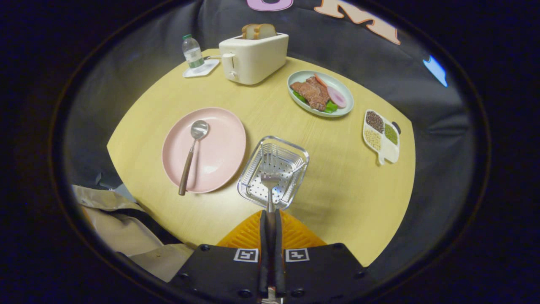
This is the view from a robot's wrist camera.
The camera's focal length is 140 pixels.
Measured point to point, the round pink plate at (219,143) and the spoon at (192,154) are 68 millimeters apart.
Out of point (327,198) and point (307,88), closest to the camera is point (327,198).
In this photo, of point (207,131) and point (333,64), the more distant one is point (333,64).
